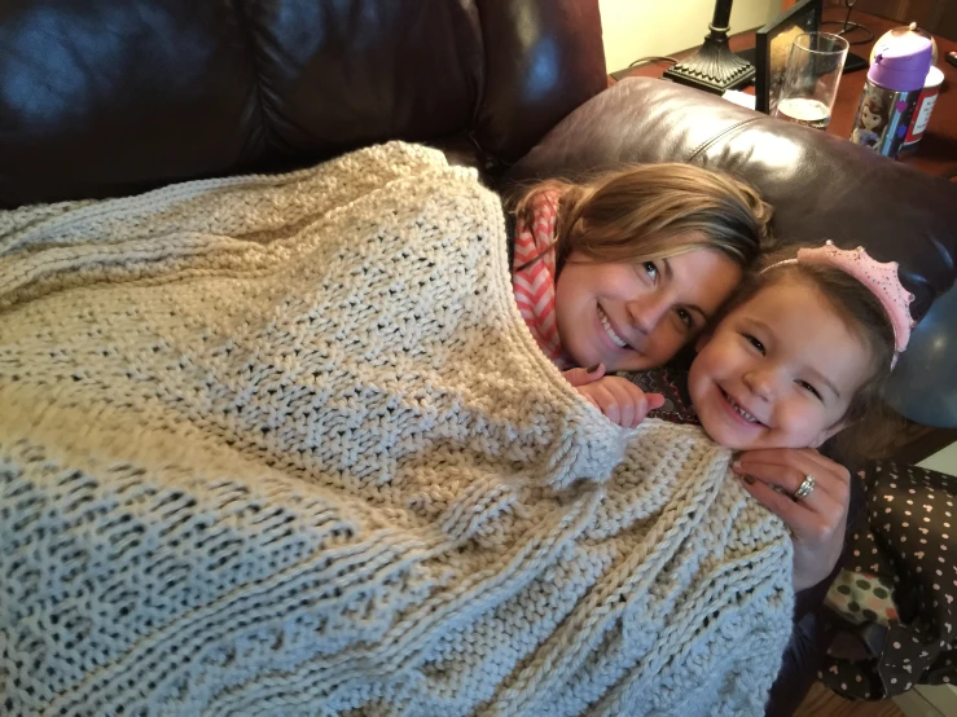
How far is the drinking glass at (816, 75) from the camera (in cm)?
158.2
